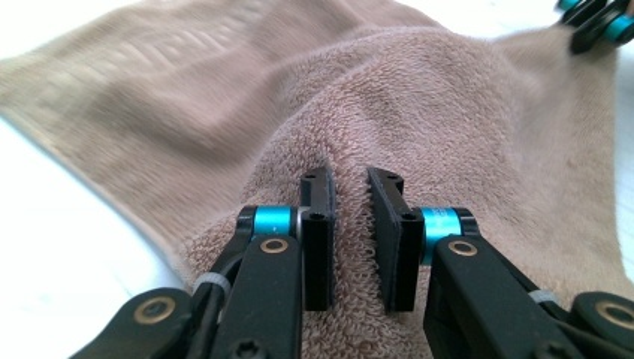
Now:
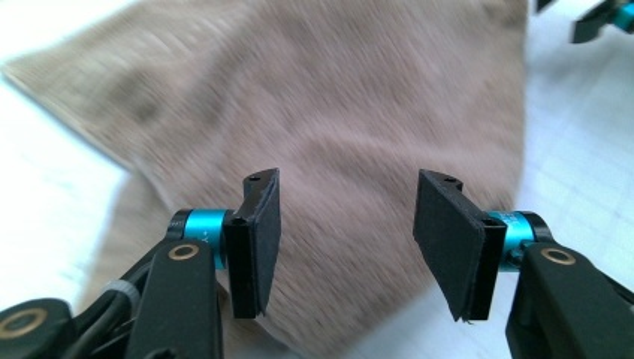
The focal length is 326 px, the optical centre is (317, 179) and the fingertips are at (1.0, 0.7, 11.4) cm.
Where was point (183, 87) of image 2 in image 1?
[164, 103]
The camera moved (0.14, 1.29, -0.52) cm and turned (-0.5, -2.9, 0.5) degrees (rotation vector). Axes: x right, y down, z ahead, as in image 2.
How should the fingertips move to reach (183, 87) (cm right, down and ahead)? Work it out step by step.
Same point in image 1: (164, 103)
Lens distortion: small
Without the rotation = (164, 103) rotated by (0.5, 2.9, -0.5) degrees = (183, 103)
Parallax in y = 103 - 87 = 16 px
Pixels from centre = 103 - 179 = -76 px
Depth = (focal length · move down - pixels from centre · move ahead) / parallax = (326 · 1.29 - (-76) · (-0.52)) / 16 = (420.54 - 39.52) / 16 = 381.02 / 16 = 23.8 cm
Right of the camera = (x - centre x) · depth / focal length = (183 - 317) · 23.8 / 326 = -9.8 cm
Down from the camera = (y - centre y) · depth / focal length = (87 - 179) · 23.8 / 326 = -6.7 cm
From the fingertips = (right, down, depth) - fingertips = (-9.8, -6.7, 23.8) - (1.0, 0.7, 11.4) = (-10.8, -7.4, 12.4) cm
Between the fingers? no
